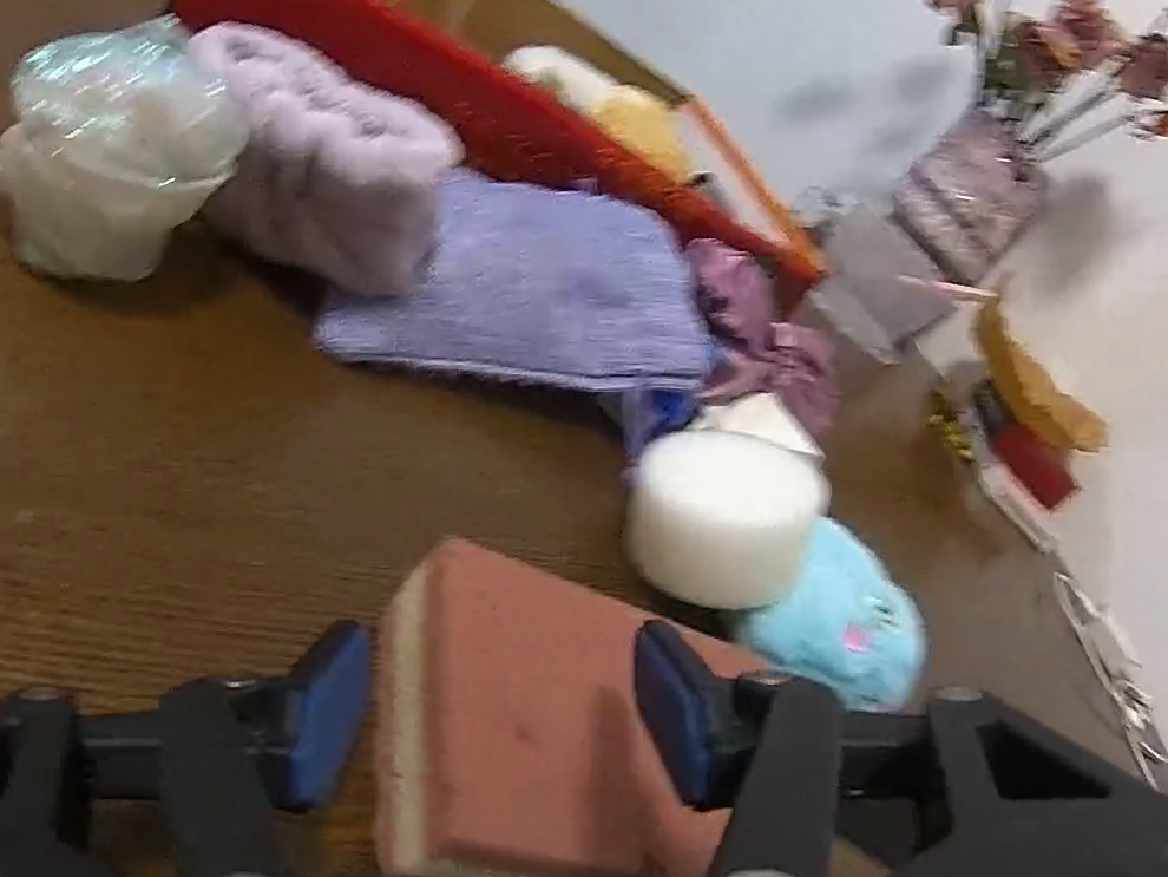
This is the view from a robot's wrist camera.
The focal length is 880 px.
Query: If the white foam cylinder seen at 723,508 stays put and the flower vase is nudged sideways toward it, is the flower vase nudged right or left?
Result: left
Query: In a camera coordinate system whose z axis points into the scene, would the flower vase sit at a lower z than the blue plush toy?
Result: no
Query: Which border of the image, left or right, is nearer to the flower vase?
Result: right
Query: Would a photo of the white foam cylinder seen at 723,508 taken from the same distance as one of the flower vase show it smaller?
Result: yes
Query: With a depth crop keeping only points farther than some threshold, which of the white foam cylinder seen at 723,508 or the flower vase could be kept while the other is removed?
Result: the flower vase
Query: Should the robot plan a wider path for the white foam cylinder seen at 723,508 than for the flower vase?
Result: no
